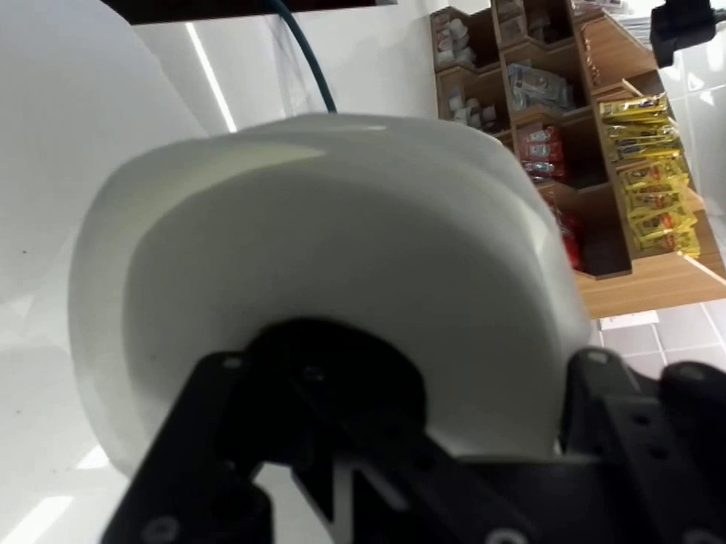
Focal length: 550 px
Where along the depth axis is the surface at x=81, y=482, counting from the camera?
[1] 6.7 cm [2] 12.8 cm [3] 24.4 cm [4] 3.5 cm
3
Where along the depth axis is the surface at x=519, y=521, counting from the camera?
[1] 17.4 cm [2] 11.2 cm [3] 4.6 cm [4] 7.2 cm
4
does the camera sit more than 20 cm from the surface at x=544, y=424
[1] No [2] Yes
1
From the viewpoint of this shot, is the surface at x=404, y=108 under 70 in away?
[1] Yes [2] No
1
